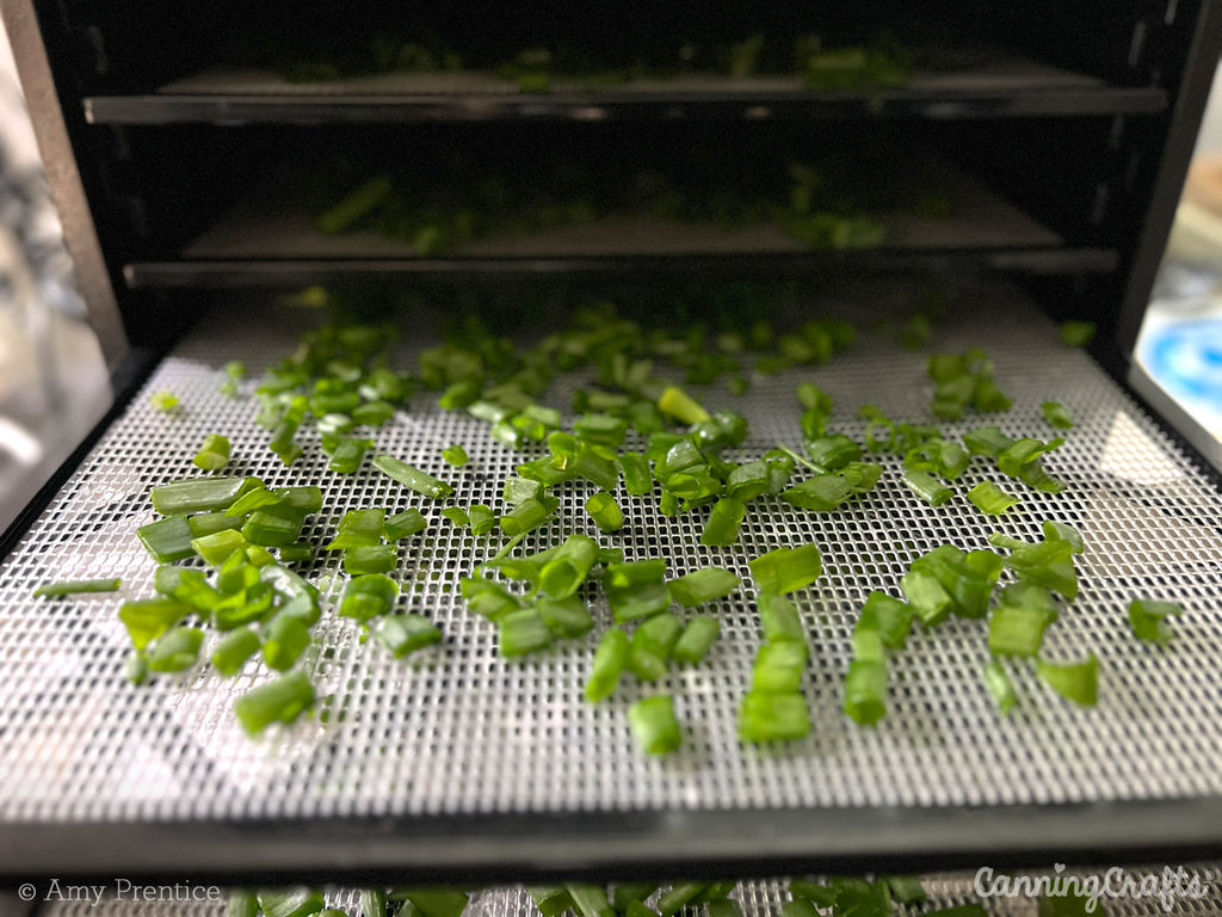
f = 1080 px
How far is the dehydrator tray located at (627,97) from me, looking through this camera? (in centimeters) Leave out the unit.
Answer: 32.9
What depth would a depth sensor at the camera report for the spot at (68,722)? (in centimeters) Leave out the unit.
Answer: 23.9
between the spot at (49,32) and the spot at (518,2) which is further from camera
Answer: spot at (518,2)
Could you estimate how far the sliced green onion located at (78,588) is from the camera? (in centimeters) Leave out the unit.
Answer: 26.8
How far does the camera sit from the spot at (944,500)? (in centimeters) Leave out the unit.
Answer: 30.5
